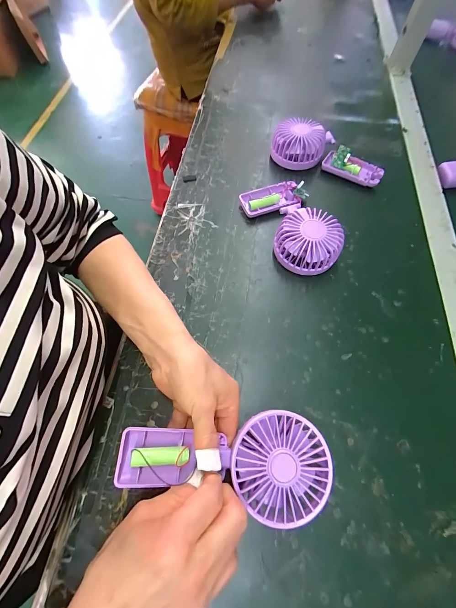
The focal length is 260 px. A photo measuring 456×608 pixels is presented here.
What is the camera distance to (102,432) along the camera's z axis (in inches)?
10.80

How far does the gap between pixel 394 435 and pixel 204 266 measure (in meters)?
0.294

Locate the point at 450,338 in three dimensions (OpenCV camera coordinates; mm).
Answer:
(269, 41, 317)

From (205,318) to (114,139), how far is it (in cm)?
181.9

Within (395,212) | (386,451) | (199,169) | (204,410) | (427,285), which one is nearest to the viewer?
(204,410)

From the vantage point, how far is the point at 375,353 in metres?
0.310

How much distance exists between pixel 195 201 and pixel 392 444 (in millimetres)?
407

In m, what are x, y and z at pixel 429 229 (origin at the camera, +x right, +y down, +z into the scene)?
(0.303, -0.112, 0.393)

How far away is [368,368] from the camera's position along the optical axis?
30.3cm

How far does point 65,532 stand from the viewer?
0.783 feet

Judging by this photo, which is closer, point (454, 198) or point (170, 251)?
point (170, 251)

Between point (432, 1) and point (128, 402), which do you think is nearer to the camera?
point (128, 402)

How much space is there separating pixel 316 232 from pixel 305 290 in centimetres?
7.6

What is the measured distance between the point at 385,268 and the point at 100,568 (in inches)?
16.44

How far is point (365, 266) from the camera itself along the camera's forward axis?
364 millimetres

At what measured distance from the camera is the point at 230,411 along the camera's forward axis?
0.816 feet

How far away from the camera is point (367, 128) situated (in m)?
0.514

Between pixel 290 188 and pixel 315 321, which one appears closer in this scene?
pixel 315 321

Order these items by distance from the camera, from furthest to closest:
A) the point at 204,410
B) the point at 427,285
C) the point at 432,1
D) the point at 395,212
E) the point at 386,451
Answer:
the point at 432,1
the point at 395,212
the point at 427,285
the point at 386,451
the point at 204,410

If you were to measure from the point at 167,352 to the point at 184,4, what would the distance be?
0.878 meters

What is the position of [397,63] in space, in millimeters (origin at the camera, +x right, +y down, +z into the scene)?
(376, -534, 581)

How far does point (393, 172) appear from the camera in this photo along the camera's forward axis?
44.5 centimetres

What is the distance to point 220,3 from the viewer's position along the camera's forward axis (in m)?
0.658
